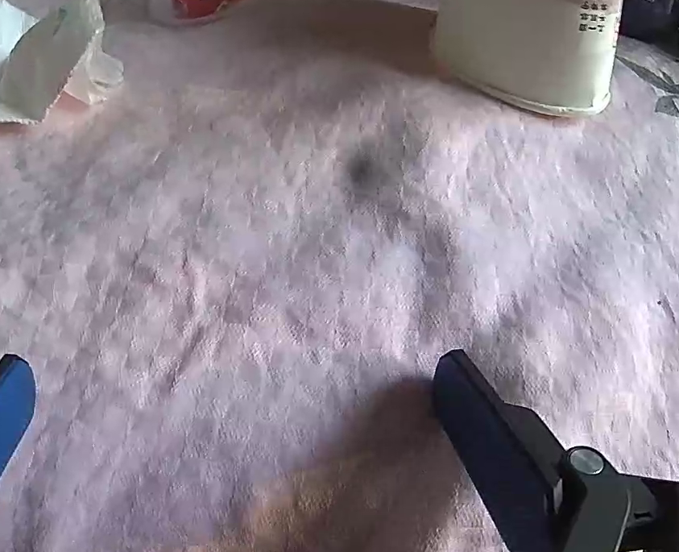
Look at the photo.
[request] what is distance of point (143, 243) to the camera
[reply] 136 millimeters.
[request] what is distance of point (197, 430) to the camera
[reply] 110 millimeters.
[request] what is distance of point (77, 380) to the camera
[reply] 113 millimeters.
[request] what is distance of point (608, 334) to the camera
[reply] 128 millimeters.
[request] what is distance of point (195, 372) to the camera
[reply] 118 millimeters.
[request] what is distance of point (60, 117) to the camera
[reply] 164 millimeters.
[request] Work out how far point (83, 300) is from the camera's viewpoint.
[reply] 125 millimeters.
